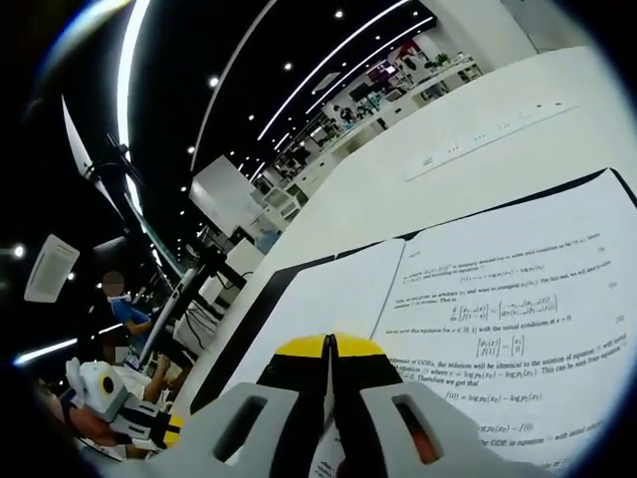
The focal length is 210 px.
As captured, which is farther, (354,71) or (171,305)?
(354,71)

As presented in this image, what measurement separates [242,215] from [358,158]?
390.2 cm

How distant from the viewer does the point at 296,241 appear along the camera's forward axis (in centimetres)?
45.9

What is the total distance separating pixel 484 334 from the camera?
2.72 inches

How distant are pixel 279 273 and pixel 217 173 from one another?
4726 mm

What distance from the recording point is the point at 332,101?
5018mm

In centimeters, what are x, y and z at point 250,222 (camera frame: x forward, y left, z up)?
(411.3, 155.1, 43.8)

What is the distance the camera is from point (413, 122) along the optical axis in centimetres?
53.1

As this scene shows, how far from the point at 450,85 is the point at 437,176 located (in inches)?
186.51

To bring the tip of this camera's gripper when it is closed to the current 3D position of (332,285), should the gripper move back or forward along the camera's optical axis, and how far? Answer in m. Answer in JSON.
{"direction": "forward", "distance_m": 0.085}

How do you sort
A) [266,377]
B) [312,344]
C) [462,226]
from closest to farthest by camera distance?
[266,377] < [312,344] < [462,226]

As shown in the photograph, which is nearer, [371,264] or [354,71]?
[371,264]

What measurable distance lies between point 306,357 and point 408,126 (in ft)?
2.151

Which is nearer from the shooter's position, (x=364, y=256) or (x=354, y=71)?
(x=364, y=256)

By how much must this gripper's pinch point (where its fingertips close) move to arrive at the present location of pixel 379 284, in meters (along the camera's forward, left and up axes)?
(0.031, -0.037, 0.031)

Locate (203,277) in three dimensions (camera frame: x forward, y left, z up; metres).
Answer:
(0.444, 0.296, -0.081)

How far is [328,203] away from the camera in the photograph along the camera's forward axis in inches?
19.55

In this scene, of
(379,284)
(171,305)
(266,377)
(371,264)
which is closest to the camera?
(266,377)

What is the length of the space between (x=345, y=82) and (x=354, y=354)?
663.0 centimetres

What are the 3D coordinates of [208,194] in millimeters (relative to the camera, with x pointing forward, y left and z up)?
(3891, 2492, 1045)

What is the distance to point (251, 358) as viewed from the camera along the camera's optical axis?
21.4 cm

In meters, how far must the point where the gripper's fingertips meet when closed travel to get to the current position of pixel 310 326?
0.062

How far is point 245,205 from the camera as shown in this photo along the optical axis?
4193 millimetres

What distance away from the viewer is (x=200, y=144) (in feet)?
11.056

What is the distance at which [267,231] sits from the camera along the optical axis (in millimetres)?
4143

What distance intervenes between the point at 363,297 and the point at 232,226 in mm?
4493

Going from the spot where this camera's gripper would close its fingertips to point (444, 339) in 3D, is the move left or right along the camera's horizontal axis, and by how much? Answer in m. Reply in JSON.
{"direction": "right", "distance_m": 0.054}
